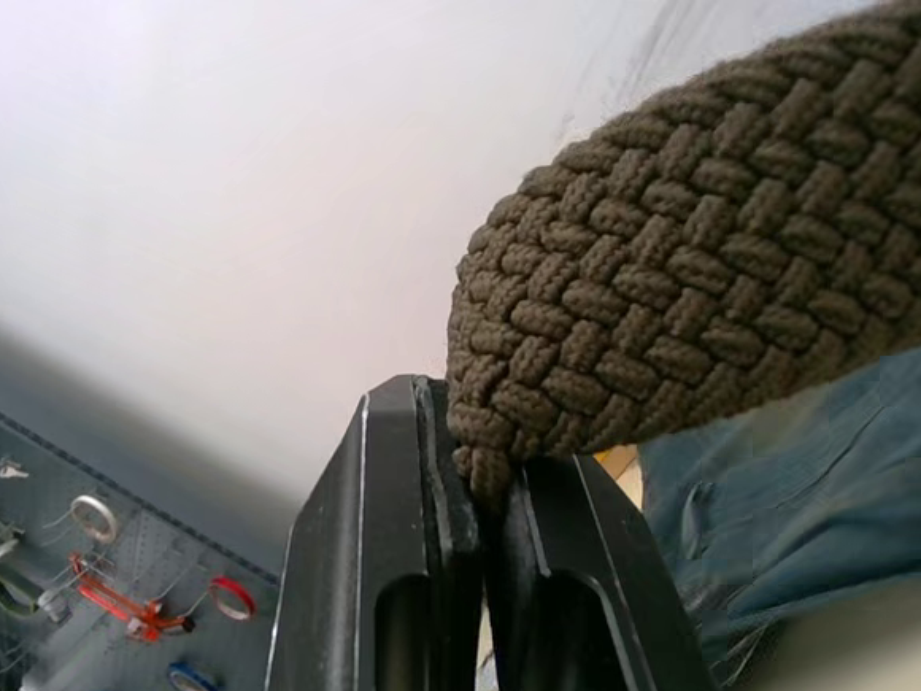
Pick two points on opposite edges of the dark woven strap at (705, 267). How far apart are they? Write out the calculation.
Actual span ≈ 3.5 cm
Endpoints: (646, 104), (756, 404)
Apparent span = √((756 − 646)² + (404 − 104)²) = 320 px
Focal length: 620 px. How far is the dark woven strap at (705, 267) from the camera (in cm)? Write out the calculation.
Depth = focal length × actual span ÷ apparent span = 620 × 3.5 ÷ 320 = 6.8 cm
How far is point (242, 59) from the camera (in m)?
0.642
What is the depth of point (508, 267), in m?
0.072
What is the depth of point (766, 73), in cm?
6.5
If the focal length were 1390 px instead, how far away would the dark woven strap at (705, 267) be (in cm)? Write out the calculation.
Depth = focal length × actual span ÷ apparent span = 1390 × 3.5 ÷ 320 = 15.2 cm
